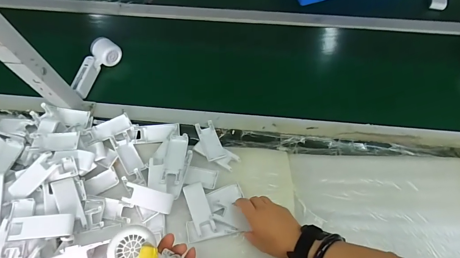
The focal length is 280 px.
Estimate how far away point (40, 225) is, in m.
0.485
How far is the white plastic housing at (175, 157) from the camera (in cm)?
58.2
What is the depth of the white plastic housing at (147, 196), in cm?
54.6
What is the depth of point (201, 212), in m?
0.541
